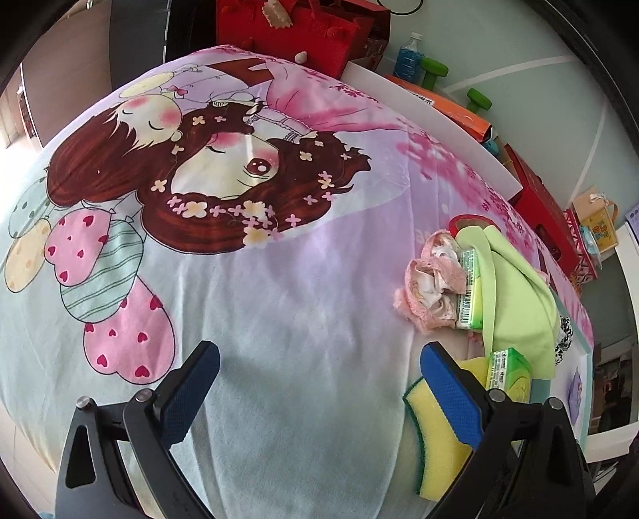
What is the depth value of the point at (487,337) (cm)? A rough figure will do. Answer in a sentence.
The distance from the camera to the point at (487,337) is 14 centimeters.

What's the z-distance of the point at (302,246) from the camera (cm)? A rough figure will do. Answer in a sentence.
Seen from the camera, the point at (302,246) lies at a depth of 16 centimeters.

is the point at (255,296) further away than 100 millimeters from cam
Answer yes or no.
yes

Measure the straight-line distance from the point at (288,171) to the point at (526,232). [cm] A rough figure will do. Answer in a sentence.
The vector from the point at (288,171) to the point at (526,232) has a length of 42 centimeters.

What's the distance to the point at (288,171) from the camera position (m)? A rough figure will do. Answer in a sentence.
Along the camera's viewing axis, the point at (288,171) is 0.18 meters out.

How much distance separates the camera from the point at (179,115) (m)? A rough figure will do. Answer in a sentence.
The distance from the camera to the point at (179,115) is 0.16 meters.

